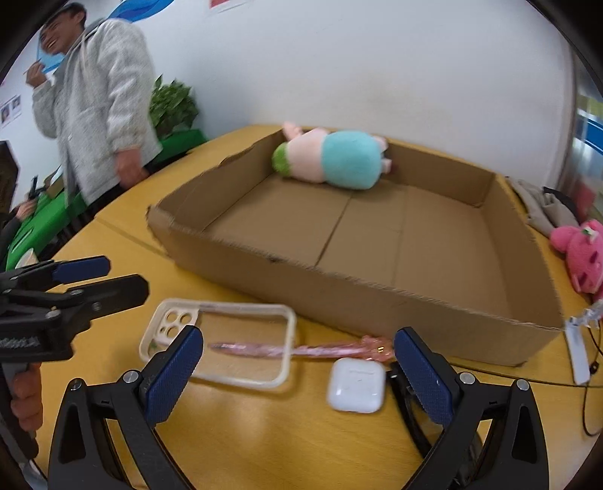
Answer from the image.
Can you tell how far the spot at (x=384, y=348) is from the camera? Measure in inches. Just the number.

6.7

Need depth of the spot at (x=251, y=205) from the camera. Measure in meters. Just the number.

0.343

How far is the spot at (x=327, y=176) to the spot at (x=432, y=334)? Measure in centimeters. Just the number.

28.9

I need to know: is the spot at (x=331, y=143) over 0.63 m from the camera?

no

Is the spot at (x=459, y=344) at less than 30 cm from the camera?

yes

